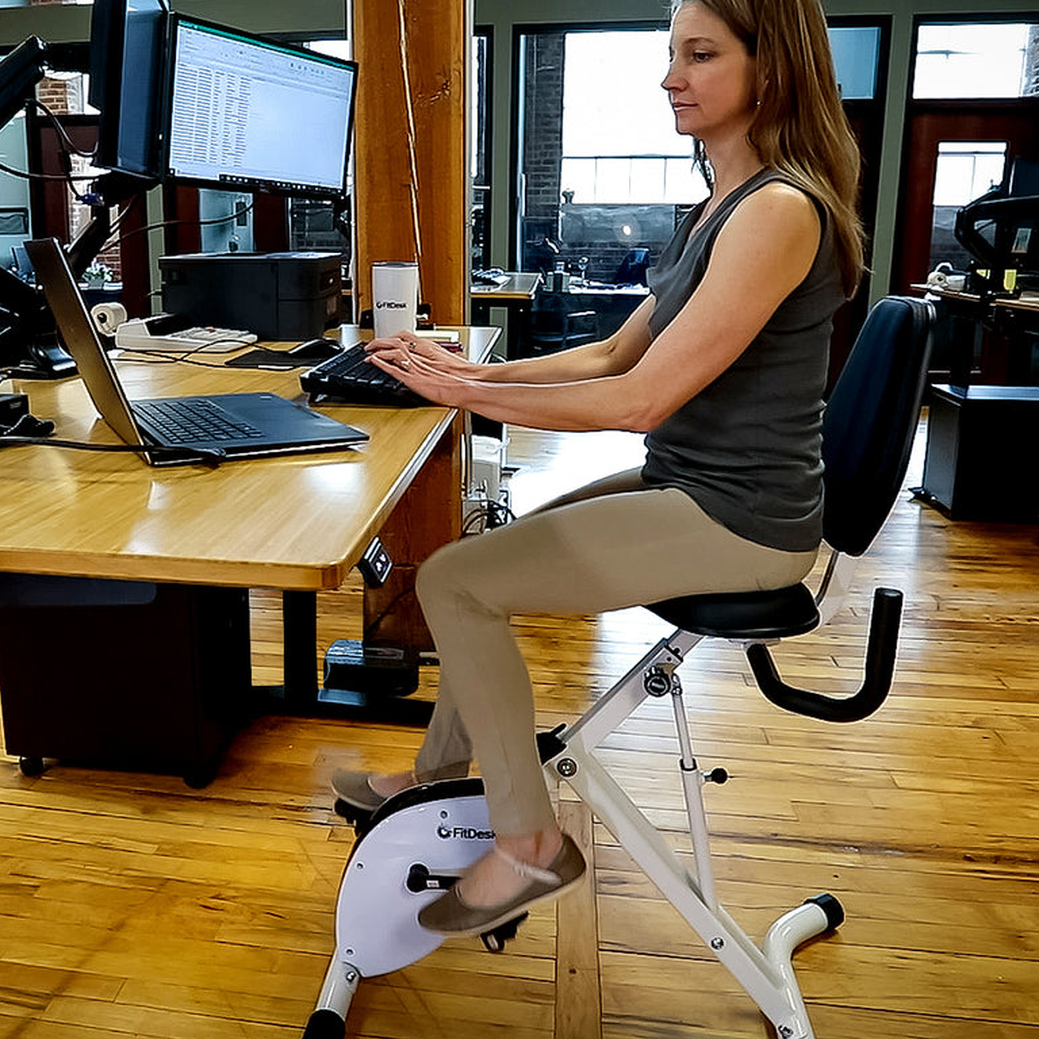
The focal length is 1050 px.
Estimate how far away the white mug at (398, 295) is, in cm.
201.2
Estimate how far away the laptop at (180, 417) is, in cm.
122.3
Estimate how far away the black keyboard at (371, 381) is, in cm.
154.8
